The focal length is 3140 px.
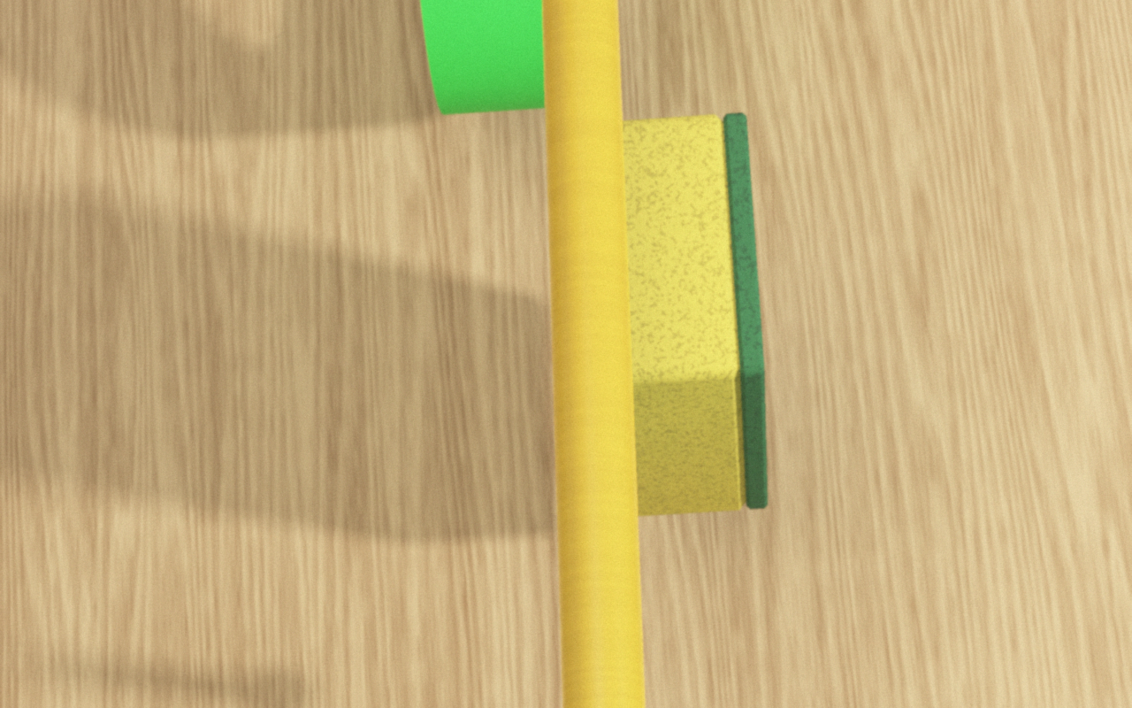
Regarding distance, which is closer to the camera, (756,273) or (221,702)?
(756,273)

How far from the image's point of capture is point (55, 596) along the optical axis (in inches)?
36.40

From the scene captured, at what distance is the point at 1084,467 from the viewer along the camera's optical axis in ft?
3.010

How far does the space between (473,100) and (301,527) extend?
0.459 feet

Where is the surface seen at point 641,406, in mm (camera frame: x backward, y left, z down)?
(-777, -19, 13)

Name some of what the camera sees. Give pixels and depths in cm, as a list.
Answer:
- sponge [694,316]: 76.5 cm

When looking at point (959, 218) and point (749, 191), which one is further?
point (959, 218)

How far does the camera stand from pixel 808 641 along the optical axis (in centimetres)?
90.4

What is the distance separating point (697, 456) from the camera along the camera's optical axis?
0.814 metres

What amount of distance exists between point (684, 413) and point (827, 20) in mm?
232

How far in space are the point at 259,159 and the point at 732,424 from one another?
239 mm

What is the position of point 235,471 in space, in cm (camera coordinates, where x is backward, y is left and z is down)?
(-93.5, 9.8, 3.5)

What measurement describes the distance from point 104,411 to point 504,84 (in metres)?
0.168

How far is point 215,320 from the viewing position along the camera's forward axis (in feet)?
3.128

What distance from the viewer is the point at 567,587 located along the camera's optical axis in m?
0.692

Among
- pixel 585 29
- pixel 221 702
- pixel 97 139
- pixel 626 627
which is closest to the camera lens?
pixel 626 627

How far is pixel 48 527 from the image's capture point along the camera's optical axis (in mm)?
933

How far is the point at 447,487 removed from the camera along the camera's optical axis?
3.047ft
